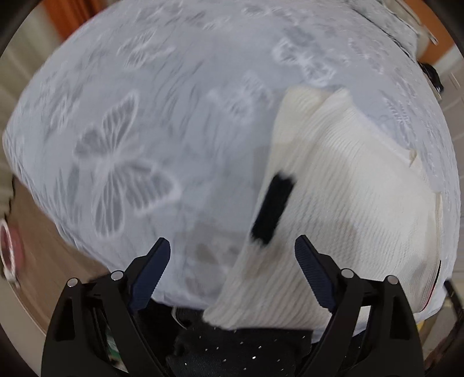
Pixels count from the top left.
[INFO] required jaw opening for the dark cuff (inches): 0.6
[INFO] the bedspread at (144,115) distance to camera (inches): 6.7
